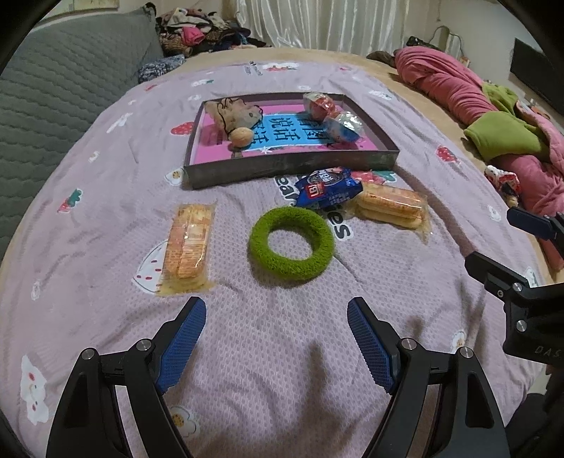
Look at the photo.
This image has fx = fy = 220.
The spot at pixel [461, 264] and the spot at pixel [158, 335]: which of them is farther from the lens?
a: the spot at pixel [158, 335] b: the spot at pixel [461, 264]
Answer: b
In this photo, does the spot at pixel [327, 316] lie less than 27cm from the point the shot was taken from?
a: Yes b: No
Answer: a
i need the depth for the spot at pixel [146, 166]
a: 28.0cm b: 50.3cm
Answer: a
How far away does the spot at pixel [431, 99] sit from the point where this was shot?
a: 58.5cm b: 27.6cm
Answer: a
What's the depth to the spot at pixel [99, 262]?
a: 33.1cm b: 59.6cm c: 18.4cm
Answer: c
